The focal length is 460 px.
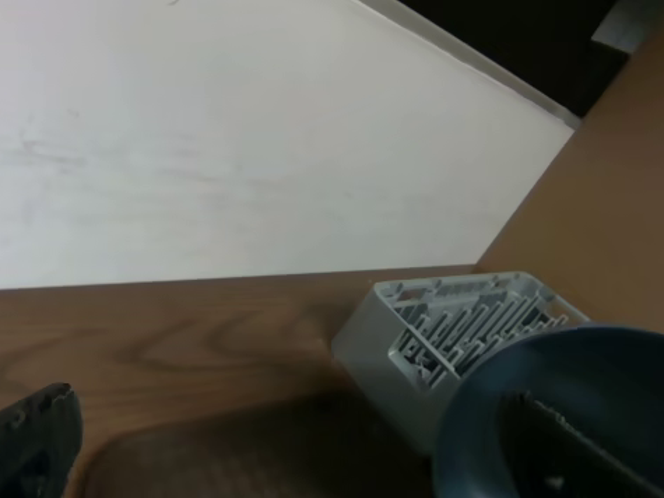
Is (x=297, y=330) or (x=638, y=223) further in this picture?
(x=638, y=223)

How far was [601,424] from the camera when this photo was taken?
320mm

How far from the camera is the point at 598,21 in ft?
3.037

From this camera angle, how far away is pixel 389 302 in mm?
576

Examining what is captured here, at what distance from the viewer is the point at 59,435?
0.083 m

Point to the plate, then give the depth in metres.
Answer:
(594, 418), 0.320 metres

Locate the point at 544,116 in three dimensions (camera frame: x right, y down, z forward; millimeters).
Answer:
(397, -249, 890)

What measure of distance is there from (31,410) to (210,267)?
511 mm

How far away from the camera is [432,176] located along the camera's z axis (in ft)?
2.534

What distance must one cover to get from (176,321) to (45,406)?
43.0cm

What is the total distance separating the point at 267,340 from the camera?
0.535 m

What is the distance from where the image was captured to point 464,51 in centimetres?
67.4

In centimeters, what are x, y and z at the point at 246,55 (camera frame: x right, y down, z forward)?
(-8.5, -19.1, 44.1)

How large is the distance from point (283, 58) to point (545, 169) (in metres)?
0.764

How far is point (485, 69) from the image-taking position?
720 mm

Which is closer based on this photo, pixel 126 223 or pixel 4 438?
pixel 4 438

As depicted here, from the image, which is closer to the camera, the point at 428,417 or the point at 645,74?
the point at 428,417

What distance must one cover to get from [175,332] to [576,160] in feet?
2.916
